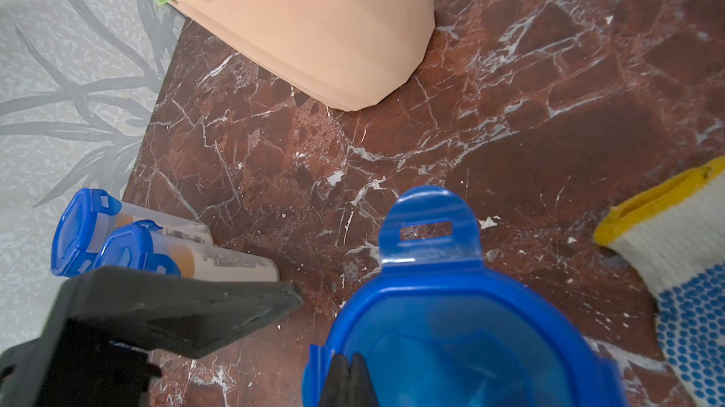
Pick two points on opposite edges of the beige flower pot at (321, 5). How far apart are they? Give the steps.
Physical span ~ 20.7 cm
Edge pixels: (199, 23), (434, 23)
Span in pixels = 434 - 199 = 235 px
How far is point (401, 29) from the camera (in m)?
0.246
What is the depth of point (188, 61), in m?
0.620
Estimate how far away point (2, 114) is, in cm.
52.3
